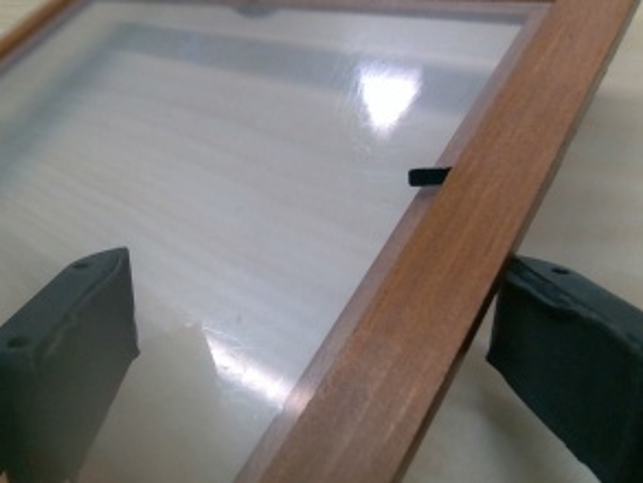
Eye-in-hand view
Pixel x=391, y=88 is how far from the camera? Tell me briefly. The depth is 0.191 m.
Report the depth value at pixel x=453, y=192. Tell me briefly. Roughly 0.100 m.
How far is pixel x=141, y=80 from where the picture was taken? Tell me briefly. Its depth is about 0.242 m.
